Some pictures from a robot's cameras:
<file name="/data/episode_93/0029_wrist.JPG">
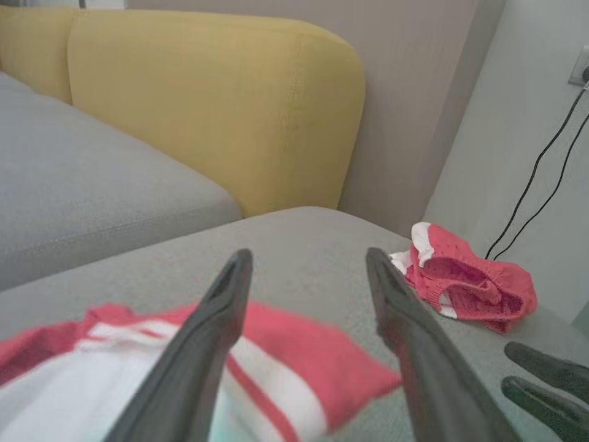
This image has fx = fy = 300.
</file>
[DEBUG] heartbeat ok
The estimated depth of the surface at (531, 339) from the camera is 29.8 cm.
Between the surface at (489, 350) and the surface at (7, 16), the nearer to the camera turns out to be the surface at (489, 350).
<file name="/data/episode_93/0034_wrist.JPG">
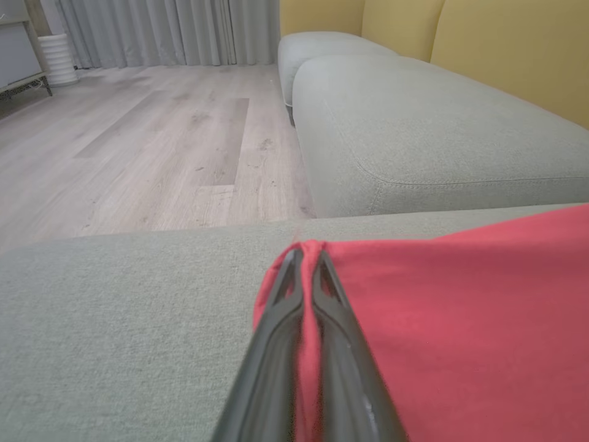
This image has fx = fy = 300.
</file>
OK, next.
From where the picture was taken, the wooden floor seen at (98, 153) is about 134.1 cm away.
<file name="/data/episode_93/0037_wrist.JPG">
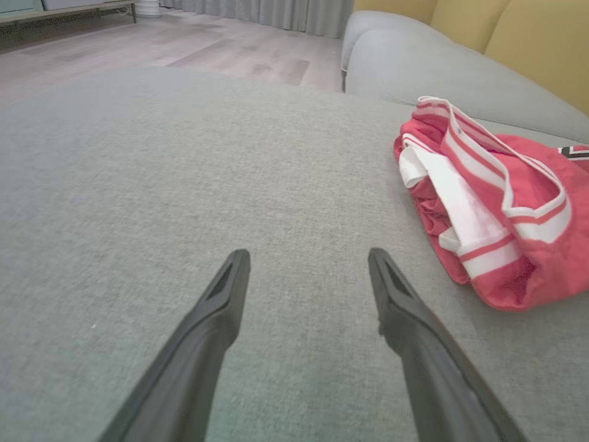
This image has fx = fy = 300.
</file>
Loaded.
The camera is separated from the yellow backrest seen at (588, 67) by 76.9 cm.
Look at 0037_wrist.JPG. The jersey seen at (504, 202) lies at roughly 15.3 cm from the camera.
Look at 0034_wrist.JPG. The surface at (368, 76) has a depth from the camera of 85.1 cm.
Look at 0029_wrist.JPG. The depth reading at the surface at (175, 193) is 56.3 cm.
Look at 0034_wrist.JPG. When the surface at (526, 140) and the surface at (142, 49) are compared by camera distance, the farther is the surface at (142, 49).
